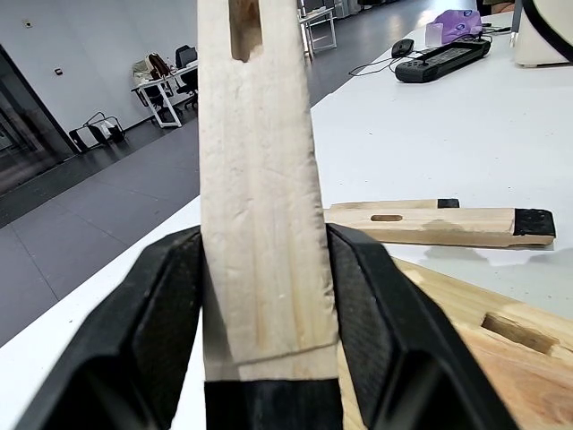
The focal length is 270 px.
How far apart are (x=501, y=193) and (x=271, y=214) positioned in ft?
1.093

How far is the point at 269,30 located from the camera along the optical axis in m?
0.100

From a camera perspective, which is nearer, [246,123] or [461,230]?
[246,123]

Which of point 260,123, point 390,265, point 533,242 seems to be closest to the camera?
point 390,265

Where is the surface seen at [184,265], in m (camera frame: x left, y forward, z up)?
(0.027, 0.073, -0.010)

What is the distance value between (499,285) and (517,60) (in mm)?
566

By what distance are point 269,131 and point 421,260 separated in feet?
0.749

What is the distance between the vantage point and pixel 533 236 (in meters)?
0.226

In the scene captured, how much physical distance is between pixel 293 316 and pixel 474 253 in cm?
24.6

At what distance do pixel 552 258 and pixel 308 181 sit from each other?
0.260 metres

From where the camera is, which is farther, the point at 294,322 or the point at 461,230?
the point at 461,230

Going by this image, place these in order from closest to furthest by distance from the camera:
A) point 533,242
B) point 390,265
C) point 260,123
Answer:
point 390,265, point 260,123, point 533,242

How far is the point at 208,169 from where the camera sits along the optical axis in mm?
91

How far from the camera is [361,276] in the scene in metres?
0.065

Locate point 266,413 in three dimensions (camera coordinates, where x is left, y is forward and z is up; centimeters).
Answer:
(0.5, 7.3, -5.0)

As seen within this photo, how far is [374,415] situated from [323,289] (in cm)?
3.1

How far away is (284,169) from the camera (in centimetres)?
8.9

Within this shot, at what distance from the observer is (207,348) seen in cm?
7.8

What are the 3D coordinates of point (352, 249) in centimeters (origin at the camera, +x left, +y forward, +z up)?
(-1.8, 7.2, -0.6)

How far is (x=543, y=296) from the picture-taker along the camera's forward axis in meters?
0.202

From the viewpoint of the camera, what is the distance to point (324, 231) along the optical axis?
84 millimetres

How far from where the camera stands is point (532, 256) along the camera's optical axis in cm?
23.2

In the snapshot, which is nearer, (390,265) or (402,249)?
(390,265)
